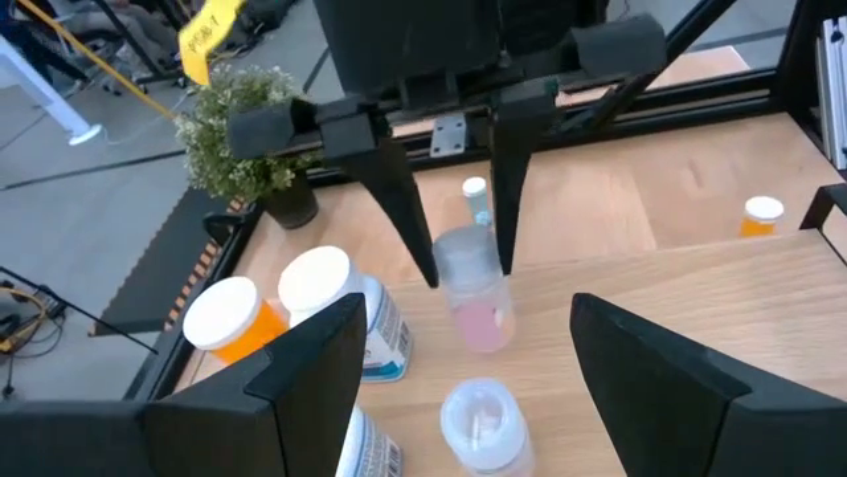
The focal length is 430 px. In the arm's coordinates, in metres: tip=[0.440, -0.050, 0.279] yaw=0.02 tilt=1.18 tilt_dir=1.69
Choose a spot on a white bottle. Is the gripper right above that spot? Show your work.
White bottle: at (483, 424)
Spot straight below the gripper: (506, 442)
Error right in the image ≈ -0.007 m
Error up in the image ≈ 0.005 m
Image right, in the arm's axes = (cos(yaw), sin(yaw)) = (cos(0.02), sin(0.02)) = (1.000, 0.020)
Image up, in the arm's axes = (-sin(yaw), cos(yaw)) = (-0.020, 1.000)
Move = error right × image right + error up × image up = -0.007 × (1.000, 0.020) + 0.005 × (-0.020, 1.000) = (-0.007, 0.005) m
New position = tip + move = (0.440, -0.050) + (-0.007, 0.005) = (0.433, -0.045) m
Length of the move = √((-0.007)² + 0.005²) = 0.009 m
Lined up (within 0.02 m)? 0.009 < 0.02, so yes
